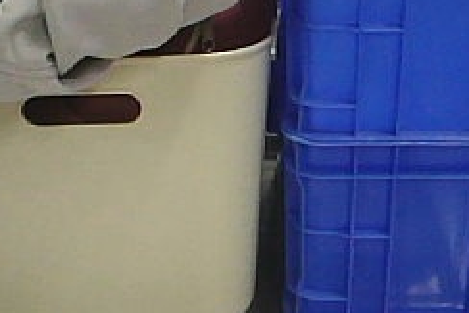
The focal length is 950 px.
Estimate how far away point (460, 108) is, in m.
0.649
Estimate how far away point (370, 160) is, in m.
0.669
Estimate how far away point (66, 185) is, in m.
0.645
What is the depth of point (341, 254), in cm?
70.3
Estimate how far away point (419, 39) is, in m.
0.628
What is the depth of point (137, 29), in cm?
53.4
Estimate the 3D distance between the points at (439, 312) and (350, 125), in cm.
17.1
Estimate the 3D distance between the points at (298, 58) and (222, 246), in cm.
14.6
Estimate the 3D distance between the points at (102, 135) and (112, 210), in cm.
5.7
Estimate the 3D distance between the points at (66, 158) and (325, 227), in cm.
19.3
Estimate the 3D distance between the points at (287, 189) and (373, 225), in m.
0.072
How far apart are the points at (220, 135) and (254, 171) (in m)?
0.048
